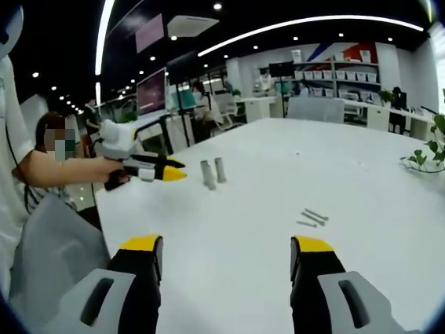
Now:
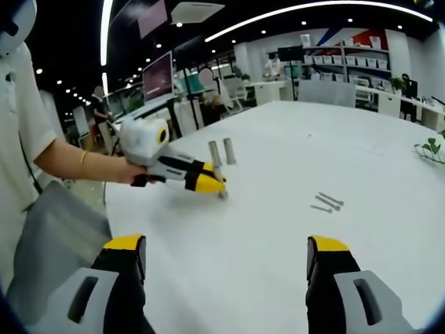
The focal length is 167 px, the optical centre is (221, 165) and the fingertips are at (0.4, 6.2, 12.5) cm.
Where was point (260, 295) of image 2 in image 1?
[249, 301]
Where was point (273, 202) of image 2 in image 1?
[261, 218]
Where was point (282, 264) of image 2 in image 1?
[269, 274]
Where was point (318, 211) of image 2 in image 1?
[303, 226]
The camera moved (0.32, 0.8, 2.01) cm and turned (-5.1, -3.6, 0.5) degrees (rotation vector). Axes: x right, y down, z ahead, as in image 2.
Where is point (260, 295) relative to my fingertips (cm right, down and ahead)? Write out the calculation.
In image 1: (249, 301)
Lens distortion: too large to triangulate
Depth ≈ 14.0 cm
Right of the camera ≈ 4.4 cm
Down from the camera ≈ 14.5 cm
From the fingertips = (right, down, depth) - fingertips = (4.4, 14.5, 14.0) - (0.4, 6.2, 12.5) = (4.0, 8.3, 1.5) cm
Would the fingertips close on that exact spot? no
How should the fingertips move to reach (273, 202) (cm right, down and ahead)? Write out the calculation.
In image 1: (261, 218)
Lens distortion: small
Corrected for the turn = (261, 218) rotated by (5.1, 3.6, -0.5) degrees = (272, 202)
Disparity in x = 272 - 273 = -1 px, too small to triangulate
Depth ≈ 27.1 cm
Right of the camera ≈ 9.0 cm
Down from the camera ≈ 6.4 cm
From the fingertips = (right, down, depth) - fingertips = (9.0, 6.4, 27.1) - (0.4, 6.2, 12.5) = (8.6, 0.2, 14.6) cm
Would the fingertips close on that exact spot? no
